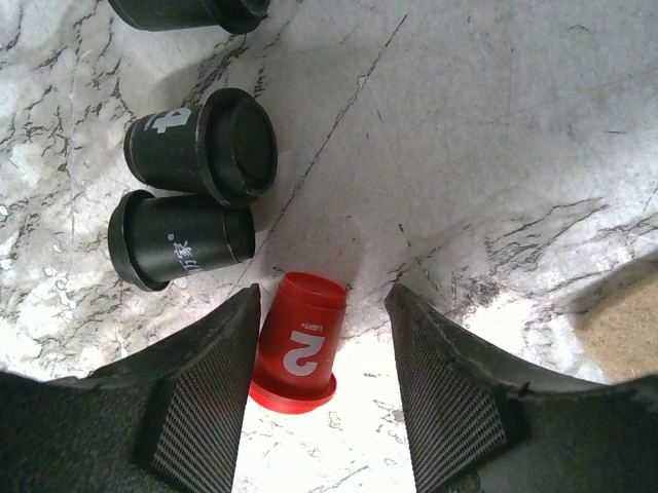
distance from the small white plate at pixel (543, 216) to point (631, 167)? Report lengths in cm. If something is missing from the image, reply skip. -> skip
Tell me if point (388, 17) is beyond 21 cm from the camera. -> Nope
